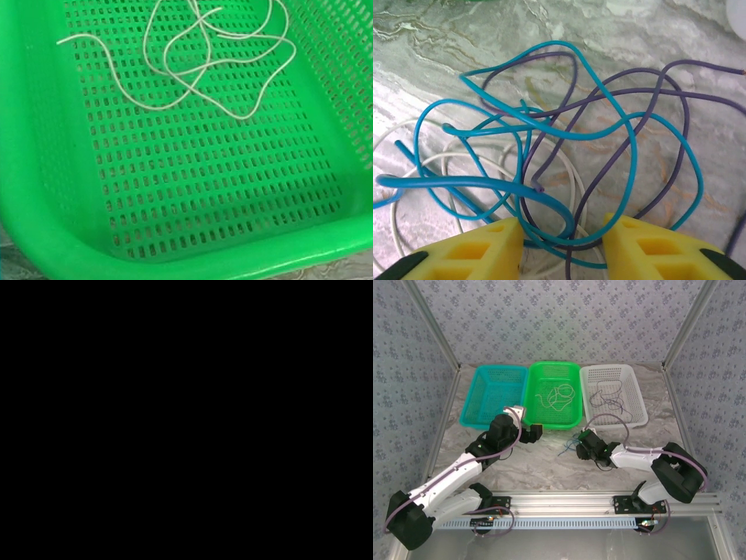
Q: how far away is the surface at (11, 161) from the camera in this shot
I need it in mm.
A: 184
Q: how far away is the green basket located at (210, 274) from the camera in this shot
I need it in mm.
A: 171
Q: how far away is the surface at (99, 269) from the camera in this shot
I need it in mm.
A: 165
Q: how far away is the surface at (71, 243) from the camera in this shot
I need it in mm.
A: 171
